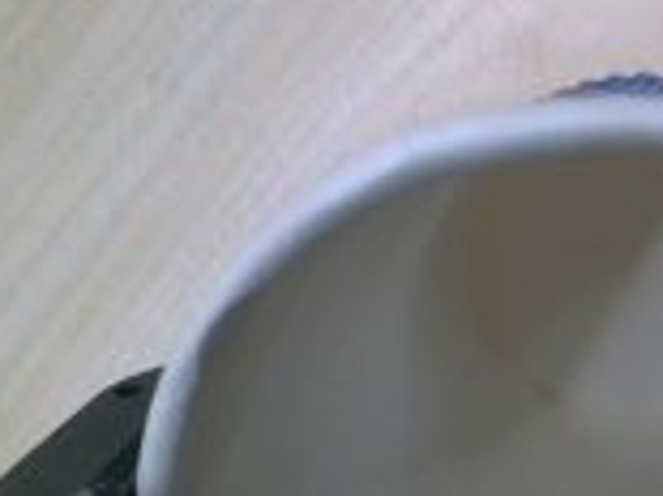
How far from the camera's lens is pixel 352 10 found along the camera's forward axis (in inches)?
6.60

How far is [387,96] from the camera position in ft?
0.545

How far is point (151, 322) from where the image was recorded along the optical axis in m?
0.178

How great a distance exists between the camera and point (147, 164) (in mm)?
178

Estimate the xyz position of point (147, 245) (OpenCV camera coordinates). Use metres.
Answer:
(-0.032, 0.000, 0.178)

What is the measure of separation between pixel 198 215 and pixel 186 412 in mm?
108

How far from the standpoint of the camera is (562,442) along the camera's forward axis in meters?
0.121

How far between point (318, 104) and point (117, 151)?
0.124ft

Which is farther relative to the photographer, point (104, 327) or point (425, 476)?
point (104, 327)

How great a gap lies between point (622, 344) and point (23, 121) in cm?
11.6

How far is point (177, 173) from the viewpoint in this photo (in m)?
0.176

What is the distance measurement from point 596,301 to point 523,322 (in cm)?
1.1

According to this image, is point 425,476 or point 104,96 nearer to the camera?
point 425,476

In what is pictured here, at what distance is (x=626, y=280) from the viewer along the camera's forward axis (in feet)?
0.410

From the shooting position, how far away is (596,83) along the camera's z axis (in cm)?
15.6

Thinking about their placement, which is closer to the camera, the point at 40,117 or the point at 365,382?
the point at 365,382

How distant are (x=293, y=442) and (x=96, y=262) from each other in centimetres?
10.4

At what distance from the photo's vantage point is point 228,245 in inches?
6.85

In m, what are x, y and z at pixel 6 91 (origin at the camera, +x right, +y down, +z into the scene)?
(-0.057, -0.027, 0.184)

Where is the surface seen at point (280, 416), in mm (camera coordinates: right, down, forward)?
(-4, 15, 83)
